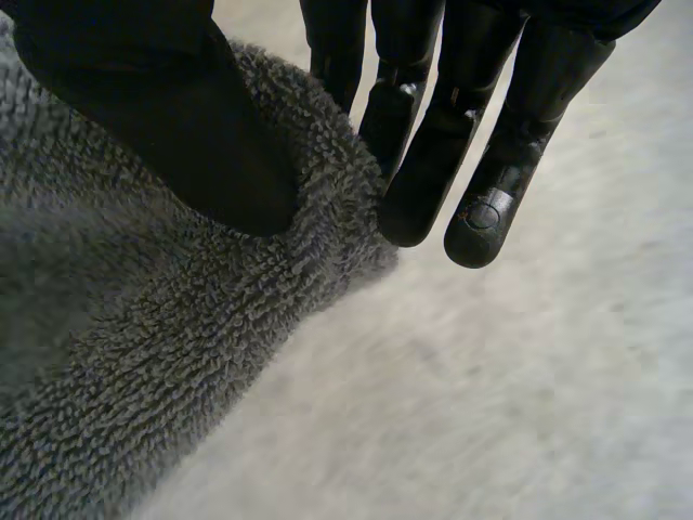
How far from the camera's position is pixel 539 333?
1.398 feet

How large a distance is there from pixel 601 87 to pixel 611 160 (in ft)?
0.318

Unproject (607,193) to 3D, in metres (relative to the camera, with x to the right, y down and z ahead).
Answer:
(0.292, -0.069, 0.465)

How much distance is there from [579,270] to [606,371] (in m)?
0.103

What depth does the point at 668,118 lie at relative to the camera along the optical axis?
1.590 feet

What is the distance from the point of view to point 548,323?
1.407 feet

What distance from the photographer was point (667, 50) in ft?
1.657

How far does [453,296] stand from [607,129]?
27.3 centimetres

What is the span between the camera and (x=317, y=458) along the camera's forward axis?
1.271ft

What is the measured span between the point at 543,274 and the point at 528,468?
7.40 inches

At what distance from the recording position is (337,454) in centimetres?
39.0

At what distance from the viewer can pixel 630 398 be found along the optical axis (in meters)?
0.411

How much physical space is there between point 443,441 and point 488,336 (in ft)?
0.361

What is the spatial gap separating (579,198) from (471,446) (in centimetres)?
28.7

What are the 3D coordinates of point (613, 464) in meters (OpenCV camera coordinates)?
(0.253, 0.194, 0.394)

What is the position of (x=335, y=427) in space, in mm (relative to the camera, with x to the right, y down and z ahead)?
(-7, 159, 395)

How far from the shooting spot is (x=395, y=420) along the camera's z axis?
1.312ft

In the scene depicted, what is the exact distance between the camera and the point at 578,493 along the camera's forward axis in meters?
0.386
